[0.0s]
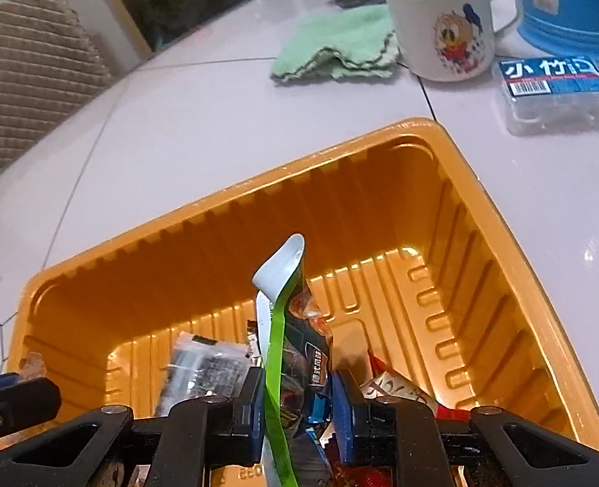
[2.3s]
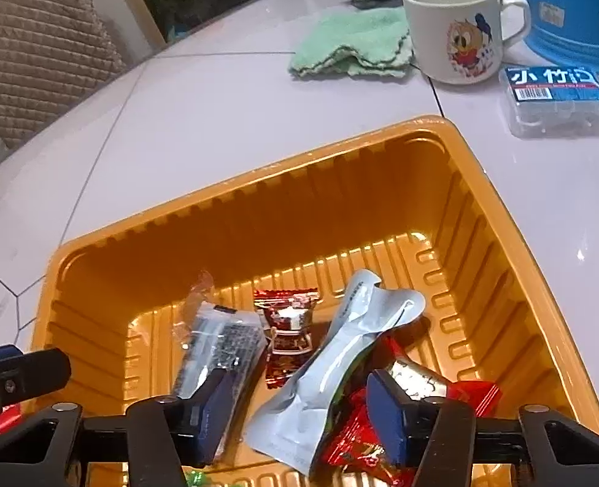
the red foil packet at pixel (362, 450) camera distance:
20 cm.
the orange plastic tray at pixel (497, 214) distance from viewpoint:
20 cm.
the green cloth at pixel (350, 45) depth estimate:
40 cm.
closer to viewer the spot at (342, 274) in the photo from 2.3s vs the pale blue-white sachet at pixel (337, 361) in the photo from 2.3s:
The pale blue-white sachet at pixel (337, 361) in the photo from 2.3s.
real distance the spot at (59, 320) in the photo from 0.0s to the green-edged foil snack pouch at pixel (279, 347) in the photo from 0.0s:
21 cm.
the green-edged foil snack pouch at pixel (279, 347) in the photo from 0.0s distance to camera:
12 cm.
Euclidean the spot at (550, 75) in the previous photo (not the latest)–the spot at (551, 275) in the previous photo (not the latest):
15 cm.
